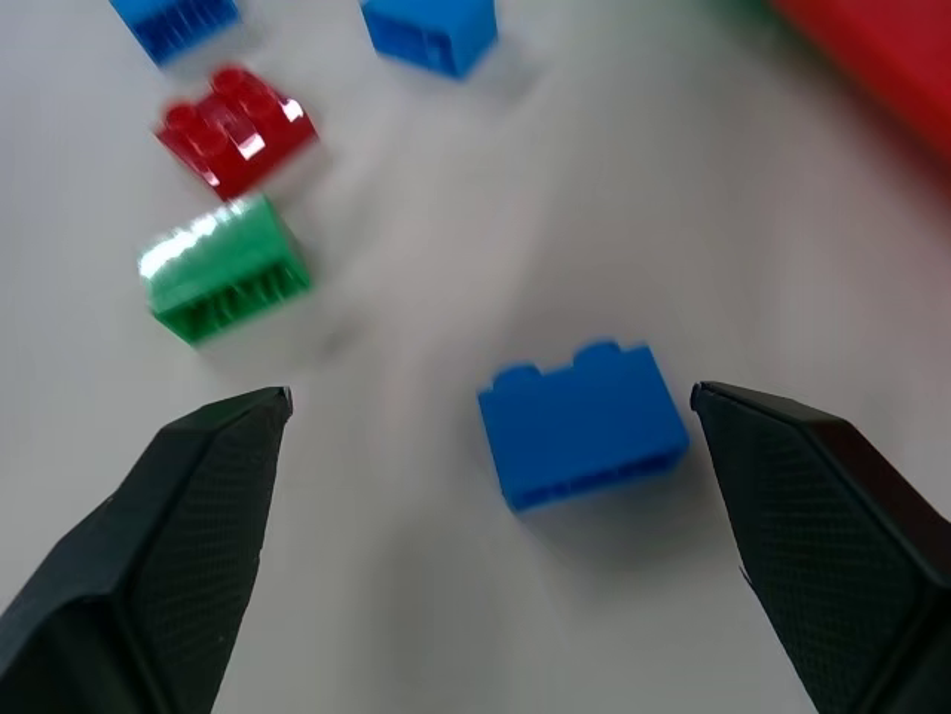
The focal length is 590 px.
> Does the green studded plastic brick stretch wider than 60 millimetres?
No.
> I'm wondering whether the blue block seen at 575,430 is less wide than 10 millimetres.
No.
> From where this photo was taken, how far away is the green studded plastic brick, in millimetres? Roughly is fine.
Around 139 millimetres.
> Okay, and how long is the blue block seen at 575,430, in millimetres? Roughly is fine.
Around 33 millimetres.
